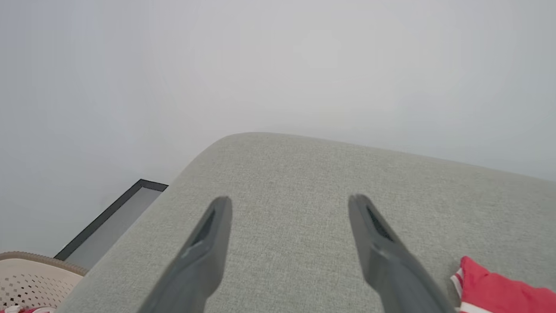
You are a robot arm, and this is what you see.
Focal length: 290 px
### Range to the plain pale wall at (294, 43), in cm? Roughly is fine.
The camera is 52 cm from the plain pale wall at (294, 43).

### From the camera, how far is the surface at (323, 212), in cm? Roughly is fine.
Maybe 30 cm.

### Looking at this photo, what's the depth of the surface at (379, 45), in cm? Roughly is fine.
Depth: 48 cm.

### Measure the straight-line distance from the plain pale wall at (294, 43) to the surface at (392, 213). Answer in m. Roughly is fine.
Best guess: 0.36 m.

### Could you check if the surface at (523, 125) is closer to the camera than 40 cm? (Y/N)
N

